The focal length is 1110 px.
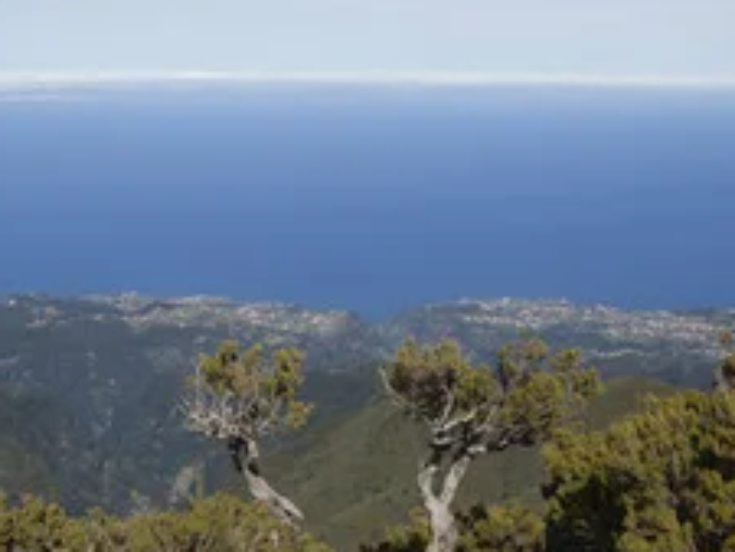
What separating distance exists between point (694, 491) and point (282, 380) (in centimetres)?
562

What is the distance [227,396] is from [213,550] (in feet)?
9.23

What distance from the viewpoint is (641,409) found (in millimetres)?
15783

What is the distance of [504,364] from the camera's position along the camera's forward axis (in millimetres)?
15529

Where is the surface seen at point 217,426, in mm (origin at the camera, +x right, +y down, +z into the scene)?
(-2052, 2027, 14851)

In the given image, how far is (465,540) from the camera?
15.5 meters

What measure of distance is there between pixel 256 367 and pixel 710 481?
21.3 ft

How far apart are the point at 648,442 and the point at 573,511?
153cm

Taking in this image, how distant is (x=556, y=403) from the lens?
50.2 ft

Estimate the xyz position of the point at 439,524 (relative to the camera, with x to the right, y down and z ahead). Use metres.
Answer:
(0.87, 3.25, 14.96)

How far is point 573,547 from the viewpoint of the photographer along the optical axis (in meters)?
14.8

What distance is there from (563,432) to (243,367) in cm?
434

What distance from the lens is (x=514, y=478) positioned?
232 feet

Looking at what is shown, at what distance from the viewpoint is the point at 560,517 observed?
14.7 metres

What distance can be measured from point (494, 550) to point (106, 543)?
534 centimetres

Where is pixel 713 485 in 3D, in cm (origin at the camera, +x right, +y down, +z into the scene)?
(298, 184, 1041)

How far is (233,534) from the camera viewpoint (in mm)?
12573

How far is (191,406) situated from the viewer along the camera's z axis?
49.3ft
